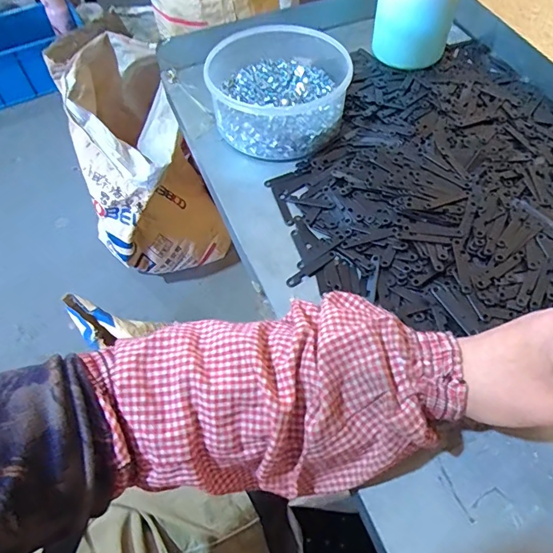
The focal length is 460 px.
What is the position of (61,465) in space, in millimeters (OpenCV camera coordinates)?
(-117, 103, 248)

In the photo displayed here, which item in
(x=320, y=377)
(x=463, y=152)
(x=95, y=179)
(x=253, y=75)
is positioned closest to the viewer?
(x=320, y=377)

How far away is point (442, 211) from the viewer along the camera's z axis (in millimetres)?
414

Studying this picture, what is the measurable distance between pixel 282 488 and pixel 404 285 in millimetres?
189

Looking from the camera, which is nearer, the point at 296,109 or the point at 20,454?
the point at 20,454

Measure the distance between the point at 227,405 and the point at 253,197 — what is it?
0.236 metres

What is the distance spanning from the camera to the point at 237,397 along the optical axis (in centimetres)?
28.1

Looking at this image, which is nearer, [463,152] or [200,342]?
[200,342]

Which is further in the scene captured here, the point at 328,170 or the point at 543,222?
the point at 328,170

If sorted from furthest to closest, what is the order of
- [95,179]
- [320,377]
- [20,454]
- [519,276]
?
[95,179]
[519,276]
[320,377]
[20,454]

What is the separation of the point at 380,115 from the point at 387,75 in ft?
0.277

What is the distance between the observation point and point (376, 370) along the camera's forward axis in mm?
274

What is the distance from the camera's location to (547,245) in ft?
1.299

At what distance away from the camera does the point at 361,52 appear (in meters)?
0.588

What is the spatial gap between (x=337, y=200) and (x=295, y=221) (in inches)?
1.86

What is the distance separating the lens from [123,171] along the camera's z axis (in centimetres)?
100.8

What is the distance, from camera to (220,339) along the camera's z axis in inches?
11.90

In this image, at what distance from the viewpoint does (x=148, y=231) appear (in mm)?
1331

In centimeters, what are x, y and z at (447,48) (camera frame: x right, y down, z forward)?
(22.0, -29.2, 58.4)

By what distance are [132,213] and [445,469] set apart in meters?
0.939

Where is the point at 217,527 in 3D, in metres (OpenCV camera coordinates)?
(-0.067, 0.287, 0.521)

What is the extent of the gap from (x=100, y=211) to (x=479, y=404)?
1006 mm

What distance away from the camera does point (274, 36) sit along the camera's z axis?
0.525 metres
